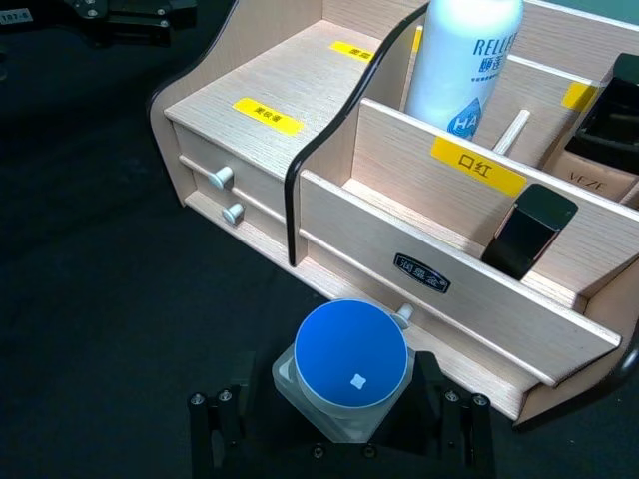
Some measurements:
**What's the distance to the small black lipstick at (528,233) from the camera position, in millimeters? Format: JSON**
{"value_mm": 154}

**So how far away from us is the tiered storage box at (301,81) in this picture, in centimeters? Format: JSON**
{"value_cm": 27.4}

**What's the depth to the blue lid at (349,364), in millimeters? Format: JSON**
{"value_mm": 192}

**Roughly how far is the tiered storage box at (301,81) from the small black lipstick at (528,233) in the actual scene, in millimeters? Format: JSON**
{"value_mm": 187}

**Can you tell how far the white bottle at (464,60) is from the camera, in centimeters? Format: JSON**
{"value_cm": 18.4}

